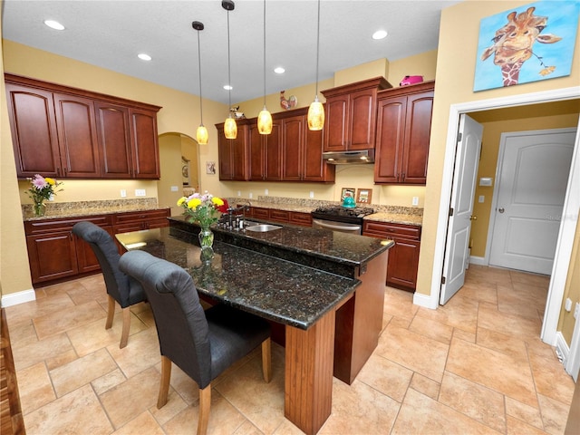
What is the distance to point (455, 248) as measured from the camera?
292cm

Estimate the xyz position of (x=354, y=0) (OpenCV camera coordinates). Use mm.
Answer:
(616, -2062, 2379)

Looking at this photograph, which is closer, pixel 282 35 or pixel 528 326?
pixel 528 326

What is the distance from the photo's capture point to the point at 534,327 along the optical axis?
8.08ft

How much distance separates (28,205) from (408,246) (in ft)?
16.2

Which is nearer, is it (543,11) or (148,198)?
(543,11)

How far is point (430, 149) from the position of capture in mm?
2709

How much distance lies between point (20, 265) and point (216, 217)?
258cm

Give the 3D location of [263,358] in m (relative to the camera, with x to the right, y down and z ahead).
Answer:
(-0.19, 0.98, 1.74)

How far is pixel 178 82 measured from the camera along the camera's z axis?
172 inches

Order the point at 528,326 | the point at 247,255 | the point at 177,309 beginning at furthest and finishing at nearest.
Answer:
the point at 528,326 → the point at 247,255 → the point at 177,309

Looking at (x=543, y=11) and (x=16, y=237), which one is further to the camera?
(x=16, y=237)

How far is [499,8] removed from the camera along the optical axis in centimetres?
221

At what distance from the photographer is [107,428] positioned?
4.78 feet

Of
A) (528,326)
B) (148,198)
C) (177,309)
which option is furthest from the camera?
(148,198)

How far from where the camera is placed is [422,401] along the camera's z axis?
64.9 inches

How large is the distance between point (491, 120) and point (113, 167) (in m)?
5.94

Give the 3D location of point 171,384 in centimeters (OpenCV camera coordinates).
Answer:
(-83, 118, 177)

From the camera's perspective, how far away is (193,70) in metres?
3.91

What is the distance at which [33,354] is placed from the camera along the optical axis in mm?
2020

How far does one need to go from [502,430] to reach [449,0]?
11.3ft

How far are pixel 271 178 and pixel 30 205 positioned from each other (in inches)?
137

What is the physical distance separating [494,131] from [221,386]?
200 inches
